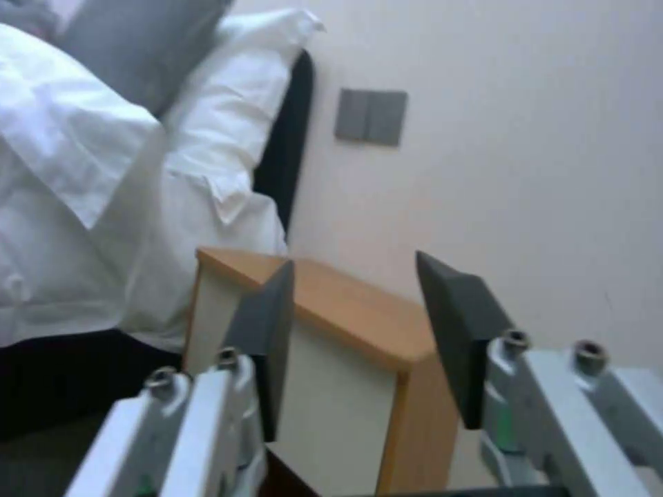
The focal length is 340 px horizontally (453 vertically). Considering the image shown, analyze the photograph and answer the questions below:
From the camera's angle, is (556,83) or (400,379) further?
(556,83)

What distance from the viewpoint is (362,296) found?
0.598 meters

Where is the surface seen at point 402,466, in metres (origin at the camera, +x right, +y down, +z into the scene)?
(0.085, 0.194, 0.399)

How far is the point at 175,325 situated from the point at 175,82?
1.241 ft

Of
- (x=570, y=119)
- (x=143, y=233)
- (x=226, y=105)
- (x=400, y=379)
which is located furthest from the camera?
(x=226, y=105)

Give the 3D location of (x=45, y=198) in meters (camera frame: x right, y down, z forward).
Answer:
(-0.359, -0.048, 0.417)

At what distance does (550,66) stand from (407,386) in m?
0.493

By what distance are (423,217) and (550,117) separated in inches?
9.93

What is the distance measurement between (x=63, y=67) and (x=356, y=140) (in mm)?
554

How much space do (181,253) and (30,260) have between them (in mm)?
215

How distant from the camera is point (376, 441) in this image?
0.377m

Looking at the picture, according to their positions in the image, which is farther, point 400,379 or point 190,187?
point 190,187

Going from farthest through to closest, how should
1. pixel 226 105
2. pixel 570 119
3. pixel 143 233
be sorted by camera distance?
pixel 226 105, pixel 570 119, pixel 143 233

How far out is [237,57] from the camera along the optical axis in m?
0.747

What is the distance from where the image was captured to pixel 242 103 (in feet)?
2.425

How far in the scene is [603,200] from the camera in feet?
1.688

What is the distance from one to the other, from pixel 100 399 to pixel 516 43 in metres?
0.866

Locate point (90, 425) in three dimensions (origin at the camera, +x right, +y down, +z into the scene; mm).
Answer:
(-421, 230, 579)

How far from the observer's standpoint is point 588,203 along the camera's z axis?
52.6cm

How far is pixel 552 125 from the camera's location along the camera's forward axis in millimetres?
560

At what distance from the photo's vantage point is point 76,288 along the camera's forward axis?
1.476 ft

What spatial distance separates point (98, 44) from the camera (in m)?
0.621
